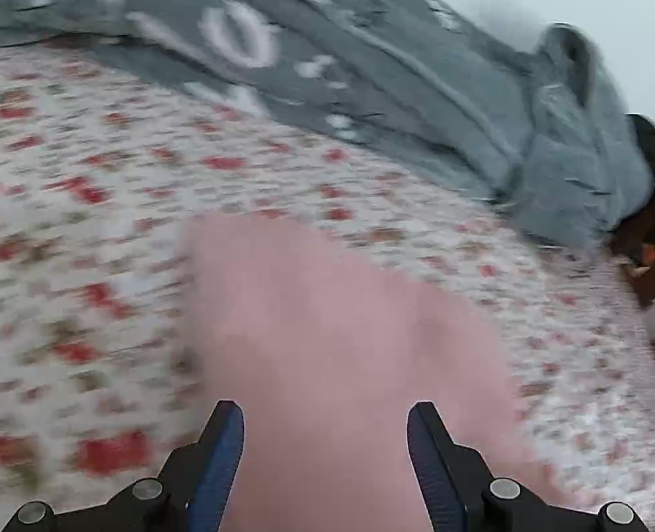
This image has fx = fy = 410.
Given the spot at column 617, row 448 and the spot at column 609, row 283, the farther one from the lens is the spot at column 609, row 283.
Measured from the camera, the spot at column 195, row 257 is 28.3 centimeters away.
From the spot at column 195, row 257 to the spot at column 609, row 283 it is 80.8 centimeters.
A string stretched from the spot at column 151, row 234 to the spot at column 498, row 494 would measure 27.6 centimeters.
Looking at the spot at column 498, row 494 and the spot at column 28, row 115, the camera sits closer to the spot at column 498, row 494.
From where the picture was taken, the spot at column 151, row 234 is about 27.9 centimeters away.
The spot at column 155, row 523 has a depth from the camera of 6.3 centimeters.
